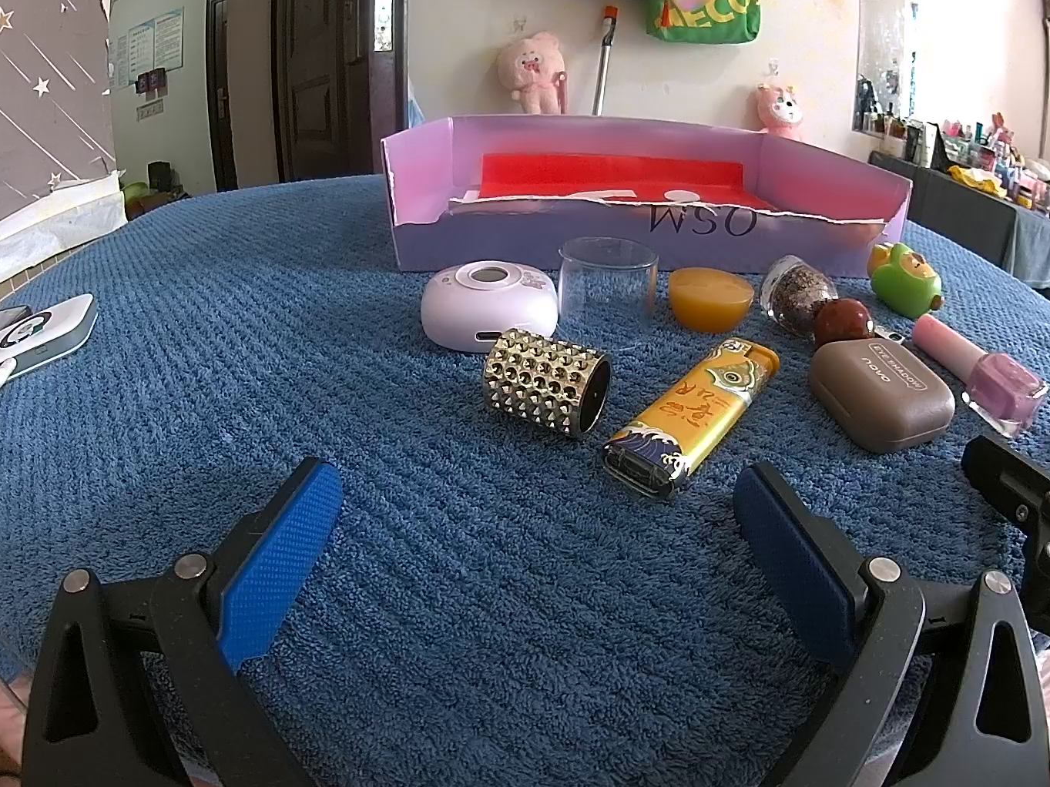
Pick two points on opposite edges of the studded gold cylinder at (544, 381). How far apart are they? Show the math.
Physical size ≈ 2.4 cm
Opposite edges: (532, 424), (557, 339)
Size in pixels = √((557 − 532)² + (424 − 339)²) = 89 px
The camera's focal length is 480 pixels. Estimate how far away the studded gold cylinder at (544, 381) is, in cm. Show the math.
Depth = focal length × physical size ÷ size in pixels = 480 × 2.4 ÷ 89 = 12.9 cm
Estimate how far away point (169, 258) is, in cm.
28.0
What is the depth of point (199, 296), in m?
0.21
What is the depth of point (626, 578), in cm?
9.0
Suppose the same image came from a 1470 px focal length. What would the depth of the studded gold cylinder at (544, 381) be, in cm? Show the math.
Depth = focal length × physical size ÷ size in pixels = 1470 × 2.4 ÷ 89 = 39.6 cm
